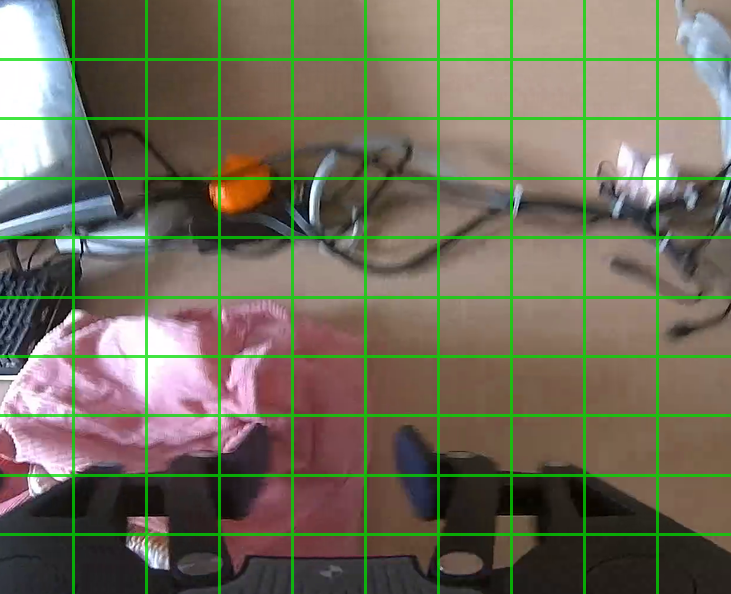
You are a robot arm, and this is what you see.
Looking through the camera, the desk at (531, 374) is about 9.8 in away.
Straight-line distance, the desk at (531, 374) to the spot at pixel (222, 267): 10.9 in.
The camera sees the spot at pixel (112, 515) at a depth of 2.4 in.
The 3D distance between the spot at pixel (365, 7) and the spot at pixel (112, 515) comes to 14.1 in.
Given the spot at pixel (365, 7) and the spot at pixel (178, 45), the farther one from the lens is the spot at pixel (178, 45).
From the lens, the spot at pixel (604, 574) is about 1.9 in away.
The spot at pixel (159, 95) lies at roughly 15.0 in from the camera.
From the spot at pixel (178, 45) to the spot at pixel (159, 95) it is 2.5 in.
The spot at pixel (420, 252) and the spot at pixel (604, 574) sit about 12.2 in from each other.
